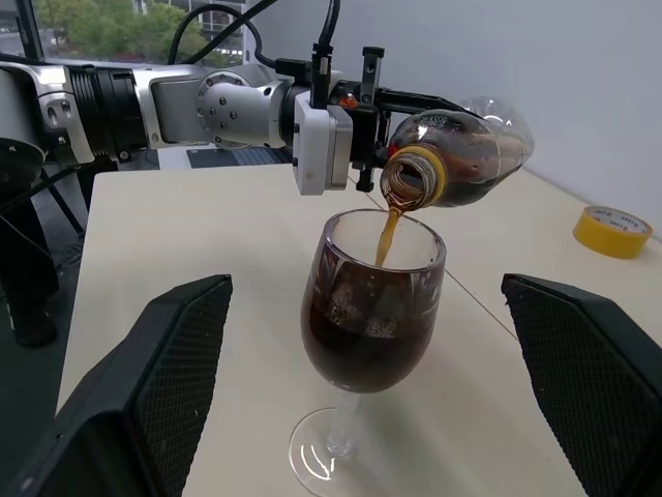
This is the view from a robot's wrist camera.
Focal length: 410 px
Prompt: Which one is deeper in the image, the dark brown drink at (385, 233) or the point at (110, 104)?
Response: The point at (110, 104)

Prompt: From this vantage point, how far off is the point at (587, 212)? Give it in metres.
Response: About 0.609 metres

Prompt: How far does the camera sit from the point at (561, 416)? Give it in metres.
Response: About 0.078 metres

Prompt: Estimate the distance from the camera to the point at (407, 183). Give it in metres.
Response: About 0.201 metres

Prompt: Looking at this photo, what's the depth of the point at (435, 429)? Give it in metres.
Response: About 0.308 metres

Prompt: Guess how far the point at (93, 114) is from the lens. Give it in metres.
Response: About 0.276 metres

